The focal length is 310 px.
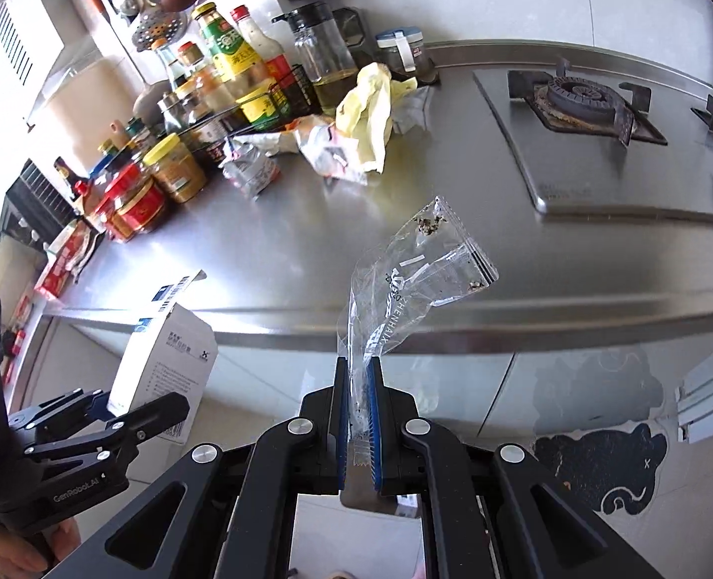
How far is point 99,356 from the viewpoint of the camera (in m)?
0.748

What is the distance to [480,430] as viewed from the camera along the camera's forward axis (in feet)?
2.060

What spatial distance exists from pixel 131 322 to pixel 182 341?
0.725 ft

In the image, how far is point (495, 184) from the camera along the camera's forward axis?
24.6 cm

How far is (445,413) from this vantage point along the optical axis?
1.628 feet

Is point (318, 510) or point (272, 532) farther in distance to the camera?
point (318, 510)

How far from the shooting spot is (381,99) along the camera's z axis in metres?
0.231

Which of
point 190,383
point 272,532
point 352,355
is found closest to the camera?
point 272,532

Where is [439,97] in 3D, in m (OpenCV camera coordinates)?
(0.127, -0.293, 0.389)

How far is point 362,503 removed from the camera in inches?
20.47

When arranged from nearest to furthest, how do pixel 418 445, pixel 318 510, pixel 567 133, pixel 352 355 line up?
pixel 418 445
pixel 352 355
pixel 567 133
pixel 318 510

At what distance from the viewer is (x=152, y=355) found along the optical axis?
14.5 cm

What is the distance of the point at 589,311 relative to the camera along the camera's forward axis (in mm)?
157

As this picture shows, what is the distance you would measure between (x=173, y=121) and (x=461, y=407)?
26.77 inches

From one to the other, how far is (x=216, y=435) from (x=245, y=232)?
3.584 ft

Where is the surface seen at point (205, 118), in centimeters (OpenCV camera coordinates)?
(-24.3, -27.7, 39.5)

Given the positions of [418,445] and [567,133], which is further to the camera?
[567,133]

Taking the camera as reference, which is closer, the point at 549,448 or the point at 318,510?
the point at 549,448

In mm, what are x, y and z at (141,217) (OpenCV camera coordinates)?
(-350, -119, 402)

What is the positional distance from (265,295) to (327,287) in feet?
0.186

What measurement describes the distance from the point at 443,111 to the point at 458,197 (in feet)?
0.644

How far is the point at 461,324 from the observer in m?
0.184

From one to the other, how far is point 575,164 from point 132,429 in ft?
1.274
